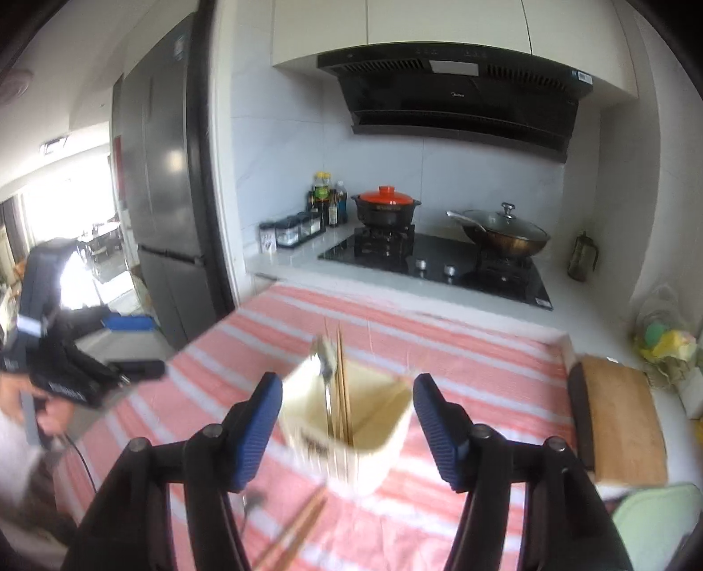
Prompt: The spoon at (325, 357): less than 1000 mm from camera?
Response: Yes

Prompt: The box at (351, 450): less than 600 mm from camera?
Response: Yes

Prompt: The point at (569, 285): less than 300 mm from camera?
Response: No

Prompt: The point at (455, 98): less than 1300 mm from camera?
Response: Yes

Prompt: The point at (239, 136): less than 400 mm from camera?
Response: No

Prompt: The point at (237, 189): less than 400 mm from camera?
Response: No

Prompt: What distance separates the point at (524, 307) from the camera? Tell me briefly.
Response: 629 mm.

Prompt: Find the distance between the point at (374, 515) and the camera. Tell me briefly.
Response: Looks like 266 mm.

